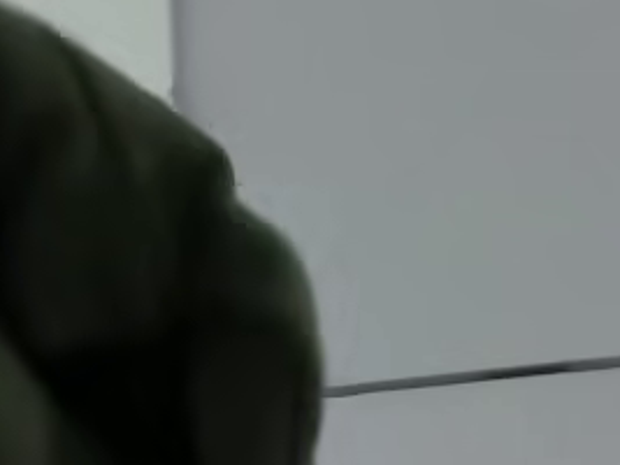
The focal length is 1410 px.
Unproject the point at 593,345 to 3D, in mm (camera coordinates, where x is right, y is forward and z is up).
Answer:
(152, 781, -61)

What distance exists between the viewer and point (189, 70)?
85.4 centimetres

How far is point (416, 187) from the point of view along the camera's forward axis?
32.13 inches

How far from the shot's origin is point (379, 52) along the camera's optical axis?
2.751 feet

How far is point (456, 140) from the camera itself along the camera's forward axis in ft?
2.686

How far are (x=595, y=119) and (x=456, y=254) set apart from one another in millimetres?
108

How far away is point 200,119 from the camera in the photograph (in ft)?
2.784

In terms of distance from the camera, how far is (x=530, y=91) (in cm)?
81.9

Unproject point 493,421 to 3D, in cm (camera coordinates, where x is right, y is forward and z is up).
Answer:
(9.9, 77.9, -10.3)

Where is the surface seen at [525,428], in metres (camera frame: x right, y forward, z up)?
(0.116, 0.776, -0.106)

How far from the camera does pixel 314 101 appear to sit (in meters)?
0.838

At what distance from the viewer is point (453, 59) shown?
83.0 cm

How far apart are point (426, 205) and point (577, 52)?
12.2 cm

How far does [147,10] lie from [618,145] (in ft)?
0.895

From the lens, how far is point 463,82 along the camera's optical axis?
2.712 ft

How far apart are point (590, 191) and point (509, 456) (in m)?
0.153
